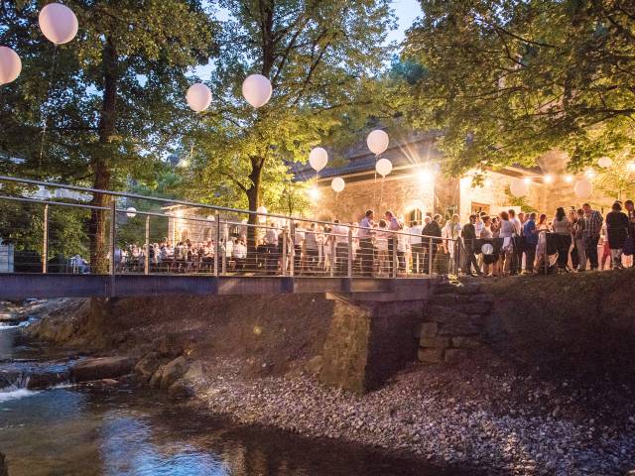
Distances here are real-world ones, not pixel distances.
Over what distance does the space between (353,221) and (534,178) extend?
794 cm

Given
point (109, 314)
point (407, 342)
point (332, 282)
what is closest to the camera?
point (332, 282)

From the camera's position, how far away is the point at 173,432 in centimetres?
1094

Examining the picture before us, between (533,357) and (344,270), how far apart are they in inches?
196

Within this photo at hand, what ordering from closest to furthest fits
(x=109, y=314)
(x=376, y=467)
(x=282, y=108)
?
(x=376, y=467) → (x=282, y=108) → (x=109, y=314)

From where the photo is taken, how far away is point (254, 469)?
9102 millimetres

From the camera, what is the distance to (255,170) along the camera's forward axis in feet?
57.3

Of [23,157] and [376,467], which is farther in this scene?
[23,157]

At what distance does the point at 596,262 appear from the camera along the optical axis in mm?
13539

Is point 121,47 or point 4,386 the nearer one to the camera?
point 121,47

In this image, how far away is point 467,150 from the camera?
1305 cm

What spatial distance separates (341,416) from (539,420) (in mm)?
3942

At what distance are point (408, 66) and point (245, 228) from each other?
21.7 m

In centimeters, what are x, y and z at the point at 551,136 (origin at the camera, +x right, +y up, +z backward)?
(502, 218, -1124)

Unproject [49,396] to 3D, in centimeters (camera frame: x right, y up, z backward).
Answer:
(-695, -410, -1355)

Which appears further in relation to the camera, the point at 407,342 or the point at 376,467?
the point at 407,342

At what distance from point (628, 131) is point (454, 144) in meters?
4.13

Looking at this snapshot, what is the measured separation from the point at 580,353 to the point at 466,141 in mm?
6754

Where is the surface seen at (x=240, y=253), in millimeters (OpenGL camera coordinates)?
(-1890, -378, -12867)

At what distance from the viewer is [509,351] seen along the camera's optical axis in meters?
11.8

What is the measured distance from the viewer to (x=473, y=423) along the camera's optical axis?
10.1 m

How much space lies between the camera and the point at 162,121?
16297 millimetres

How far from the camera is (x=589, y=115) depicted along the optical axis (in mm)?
10781
